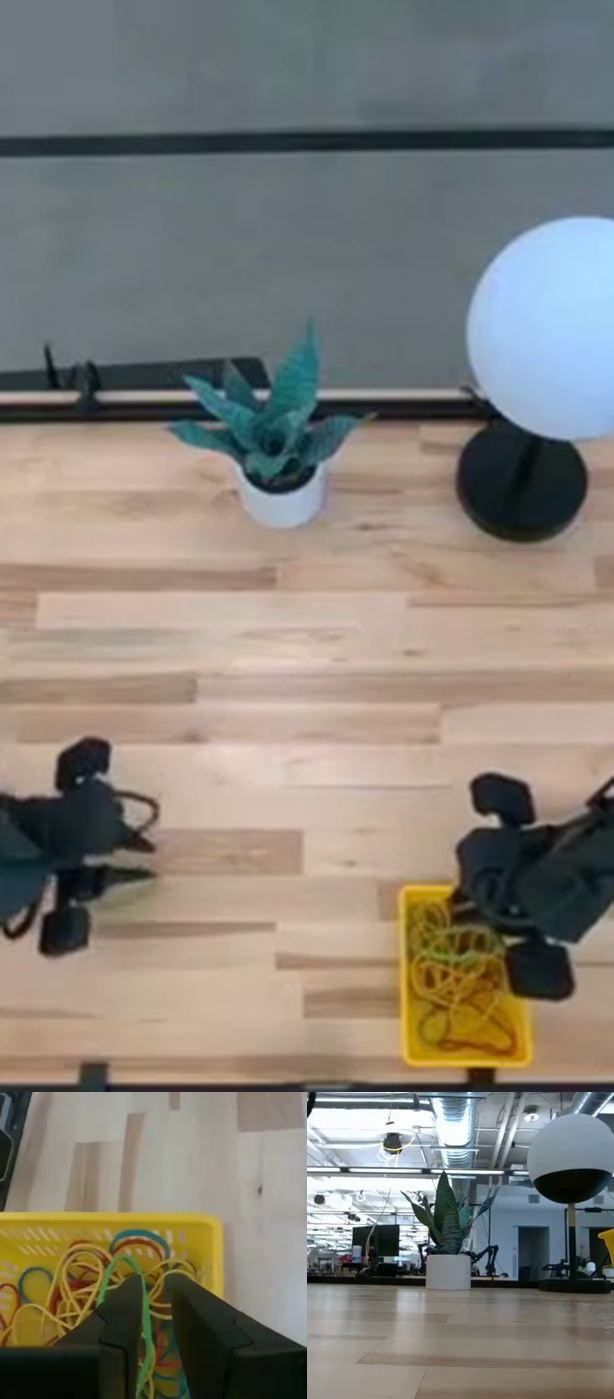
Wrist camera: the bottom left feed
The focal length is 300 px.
Looking down the gripper's axis, the fingertips are behind the yellow bin at (81, 1227) by 64 millimetres.
I need to move sideways to line up with the yellow bin at (81, 1227), and the move is 37 millimetres to the left.
